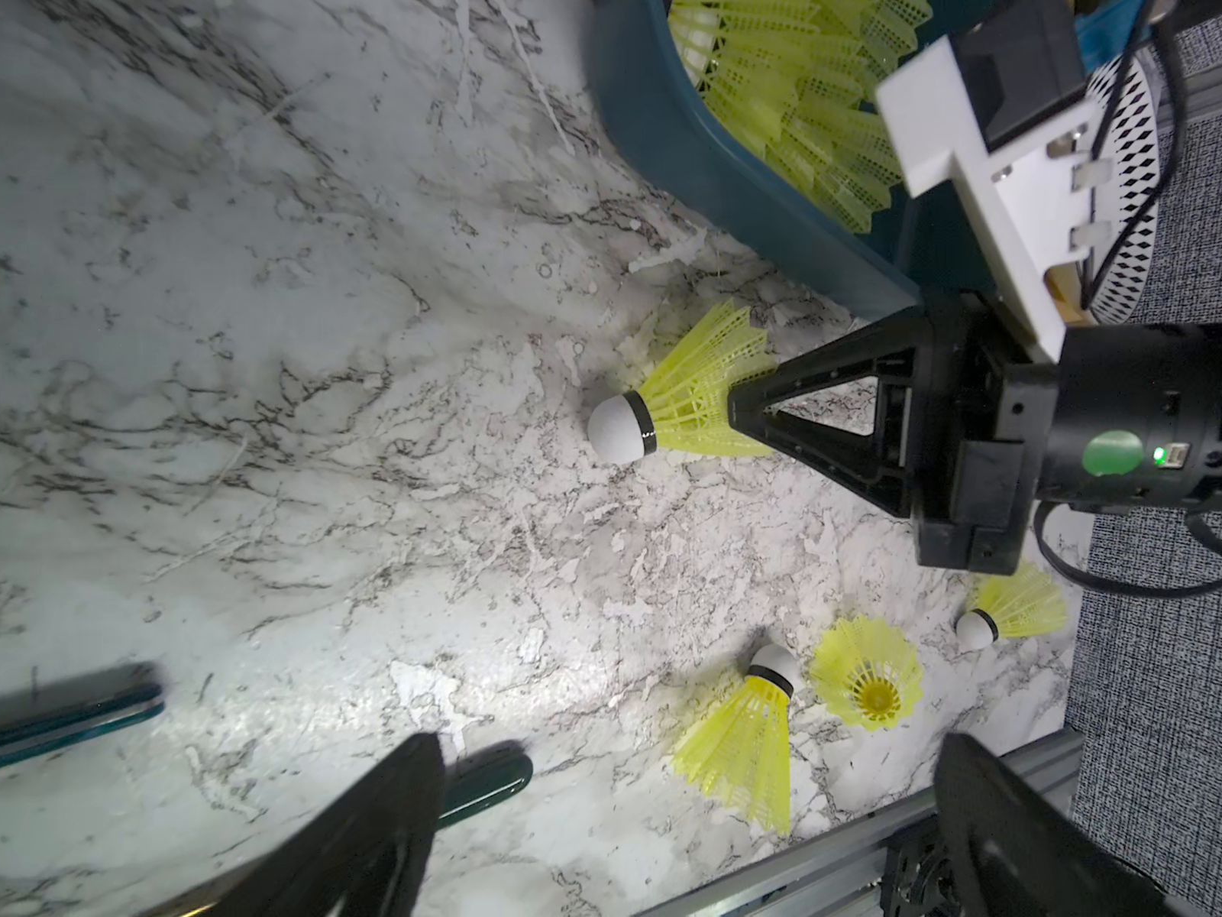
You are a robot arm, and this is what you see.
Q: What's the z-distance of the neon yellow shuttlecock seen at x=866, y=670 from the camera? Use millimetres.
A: 321 millimetres
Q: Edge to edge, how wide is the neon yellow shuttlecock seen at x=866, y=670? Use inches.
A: 2.6 inches
